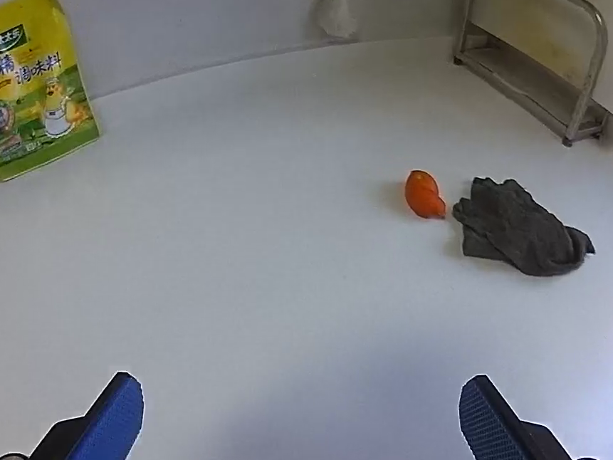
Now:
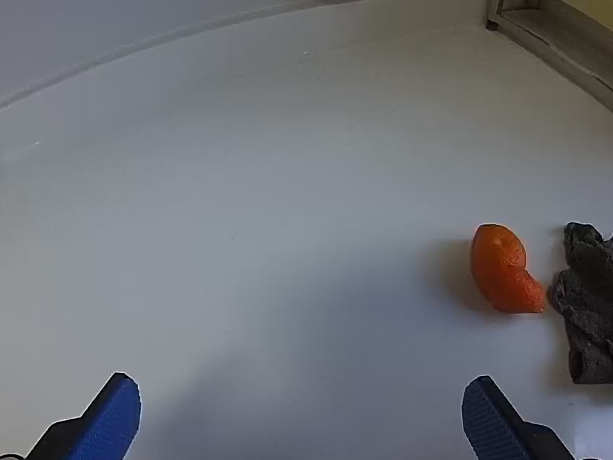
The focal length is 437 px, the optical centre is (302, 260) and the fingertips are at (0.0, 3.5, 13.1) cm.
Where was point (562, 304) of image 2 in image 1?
[459, 215]
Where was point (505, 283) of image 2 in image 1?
[423, 201]
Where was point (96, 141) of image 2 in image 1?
[179, 121]
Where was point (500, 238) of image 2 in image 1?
[420, 175]
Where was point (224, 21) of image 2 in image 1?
[264, 52]
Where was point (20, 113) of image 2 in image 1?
[128, 97]
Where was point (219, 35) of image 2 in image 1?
[261, 62]
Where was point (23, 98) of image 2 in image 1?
[131, 88]
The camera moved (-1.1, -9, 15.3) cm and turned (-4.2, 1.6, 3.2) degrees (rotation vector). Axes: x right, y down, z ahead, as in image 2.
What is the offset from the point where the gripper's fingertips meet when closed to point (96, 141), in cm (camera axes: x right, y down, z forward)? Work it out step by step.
Match in image 1: (179, 121)
Lens distortion: too large to triangulate
Depth: about 27.0 cm
Right of the camera: about -14.2 cm
Down from the camera: about -8.2 cm
Offset = (right, down, depth) - fingertips = (-14.2, -8.2, 27.0) - (0.0, 3.5, 13.1) = (-14.2, -11.7, 13.9) cm
Between the fingers? no
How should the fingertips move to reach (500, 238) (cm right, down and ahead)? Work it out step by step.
Match in image 1: (420, 175)
Lens distortion: noticeable, but triangulation still works here
Without the rotation = (420, 175) rotated by (4.2, -1.6, -3.2) degrees = (403, 136)
Shift in y = 136 - 238 = -102 px
Pixels from centre = 136 - 260 = -124 px
Depth = (focal length * move down - pixels from centre * move ahead) / shift = (437 * (-9) - (-124) * 15.3) / (-102) = (-3933 - (-1897.2)) / (-102) = -2035.8 / (-102) = 20.0 cm
Right of the camera: about 9.8 cm
Down from the camera: about -1.1 cm
Offset = (right, down, depth) - fingertips = (9.8, -1.1, 20.0) - (0.0, 3.5, 13.1) = (9.8, -4.6, 6.9) cm
Between the fingers? no
